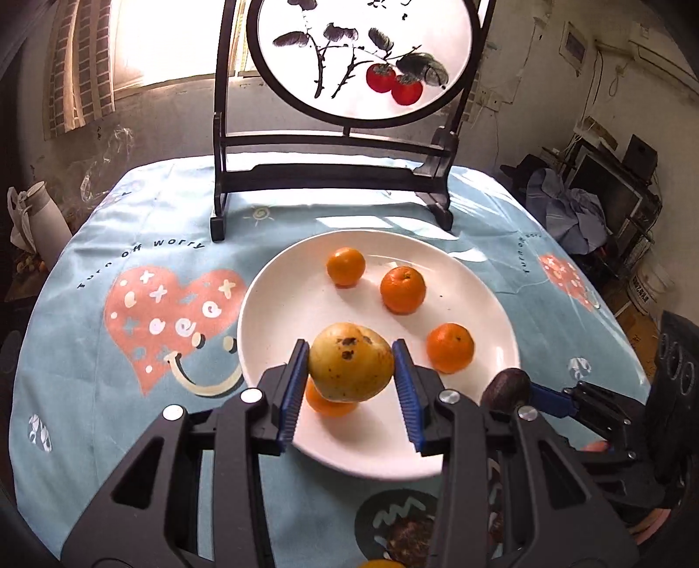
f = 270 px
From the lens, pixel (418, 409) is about 73 mm away.
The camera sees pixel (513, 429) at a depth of 60 mm.
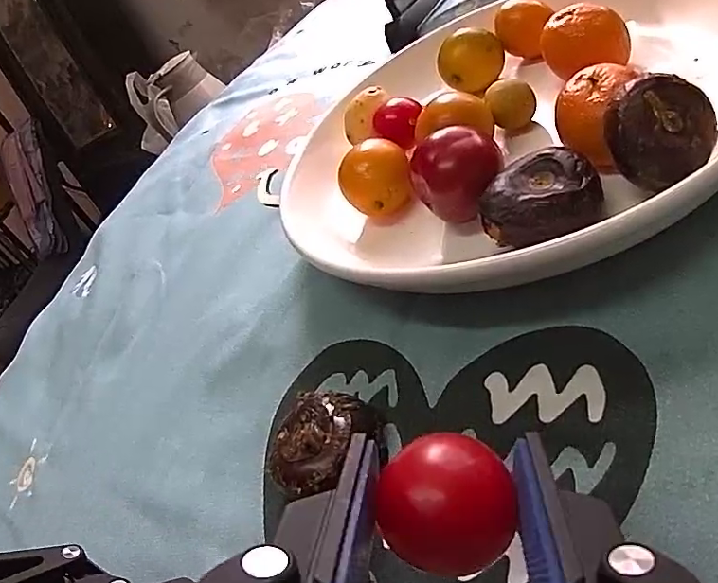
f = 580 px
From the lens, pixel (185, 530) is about 219 mm away.
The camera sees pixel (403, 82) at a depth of 352 mm.
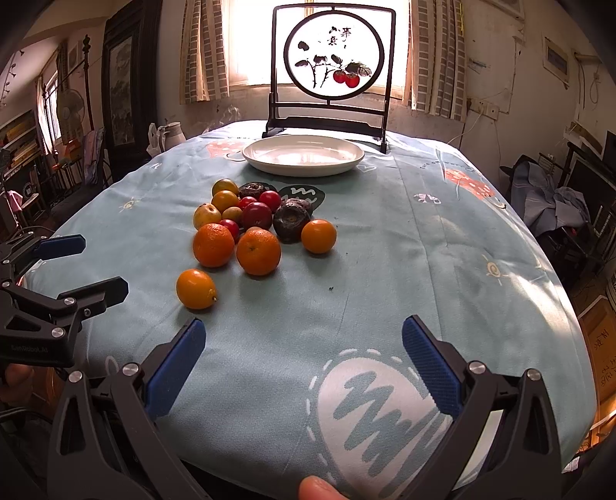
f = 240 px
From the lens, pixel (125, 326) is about 163 mm away.
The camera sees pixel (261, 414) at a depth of 124 mm.
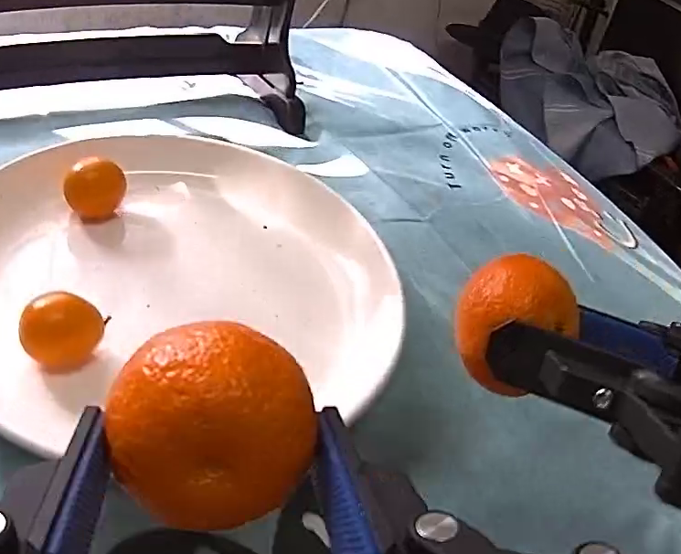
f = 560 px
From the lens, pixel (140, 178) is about 349 mm away.
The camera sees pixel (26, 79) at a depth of 386 mm.
